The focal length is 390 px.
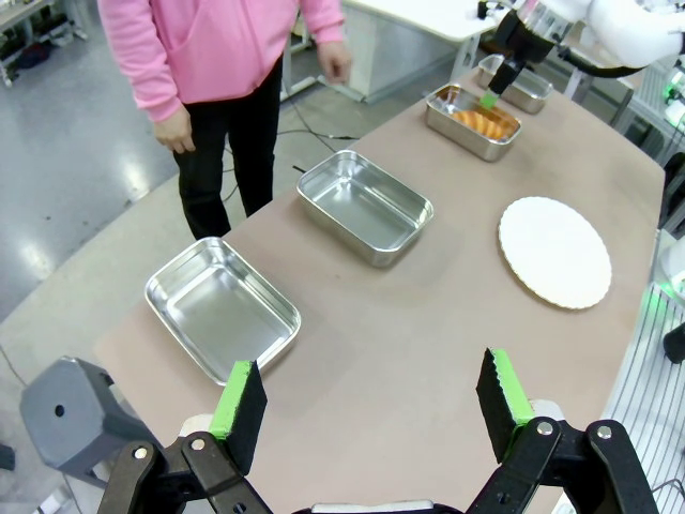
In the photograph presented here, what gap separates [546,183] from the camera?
687mm

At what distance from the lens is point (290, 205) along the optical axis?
0.601 meters

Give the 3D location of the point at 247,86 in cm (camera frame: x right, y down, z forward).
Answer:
(-22.2, -41.3, 82.9)

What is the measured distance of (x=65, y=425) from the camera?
2.428ft

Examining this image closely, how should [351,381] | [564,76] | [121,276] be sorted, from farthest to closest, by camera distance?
[564,76], [121,276], [351,381]

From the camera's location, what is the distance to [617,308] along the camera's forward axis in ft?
1.785

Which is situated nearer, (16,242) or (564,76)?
(16,242)

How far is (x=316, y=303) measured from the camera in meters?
0.516

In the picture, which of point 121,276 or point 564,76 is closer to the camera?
point 121,276

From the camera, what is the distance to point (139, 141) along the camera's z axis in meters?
1.981

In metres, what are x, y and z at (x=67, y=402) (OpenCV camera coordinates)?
(-0.705, 0.358, 0.775)

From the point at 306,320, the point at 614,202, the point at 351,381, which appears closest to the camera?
the point at 351,381

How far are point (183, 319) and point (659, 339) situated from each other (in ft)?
3.239

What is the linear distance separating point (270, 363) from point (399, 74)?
2.310 meters

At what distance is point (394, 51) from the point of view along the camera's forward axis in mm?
2083

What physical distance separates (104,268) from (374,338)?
5.031ft

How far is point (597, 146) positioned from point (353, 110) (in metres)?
1.636

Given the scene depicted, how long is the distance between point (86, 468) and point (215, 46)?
1093 mm

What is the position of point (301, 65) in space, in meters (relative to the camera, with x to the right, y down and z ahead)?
(-0.285, -1.368, 2.455)

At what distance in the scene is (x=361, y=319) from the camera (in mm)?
508

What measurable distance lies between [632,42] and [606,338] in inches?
17.65

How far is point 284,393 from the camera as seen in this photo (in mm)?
448
